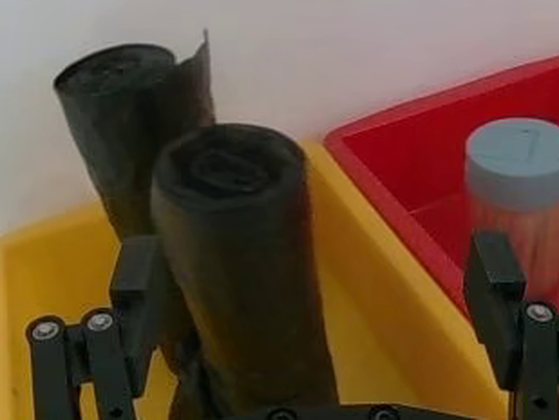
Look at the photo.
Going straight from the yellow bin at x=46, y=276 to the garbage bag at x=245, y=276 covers 198mm.
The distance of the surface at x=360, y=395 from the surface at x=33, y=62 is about 221mm.
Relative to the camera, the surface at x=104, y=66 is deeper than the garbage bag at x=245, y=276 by 74mm.
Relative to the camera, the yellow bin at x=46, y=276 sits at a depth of 368mm.
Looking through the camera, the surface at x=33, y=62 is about 343mm away.
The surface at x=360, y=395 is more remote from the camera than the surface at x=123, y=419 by 201mm.
